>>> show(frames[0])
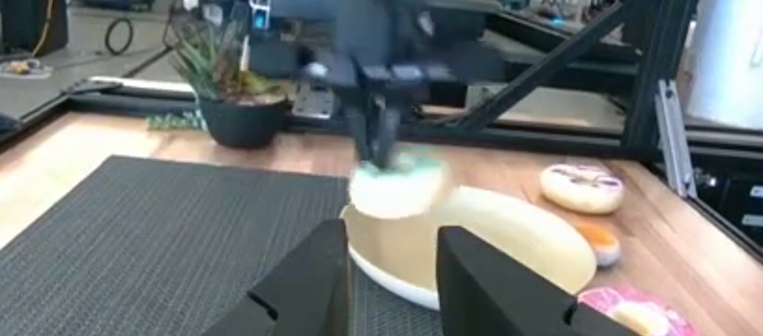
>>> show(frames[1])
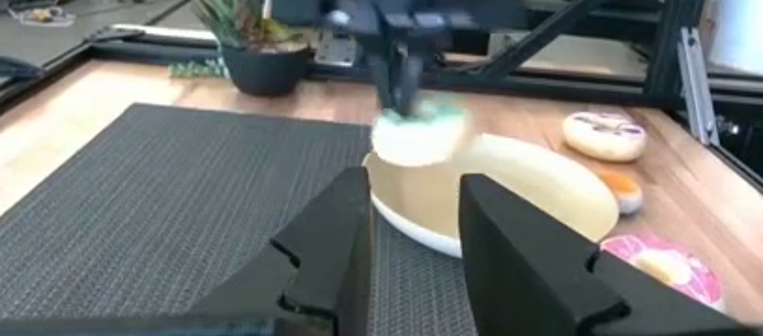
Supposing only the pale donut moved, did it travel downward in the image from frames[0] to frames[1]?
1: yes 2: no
2
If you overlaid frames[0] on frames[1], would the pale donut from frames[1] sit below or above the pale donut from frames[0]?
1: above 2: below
1
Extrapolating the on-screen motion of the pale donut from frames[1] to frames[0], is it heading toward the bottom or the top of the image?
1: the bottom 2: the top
1
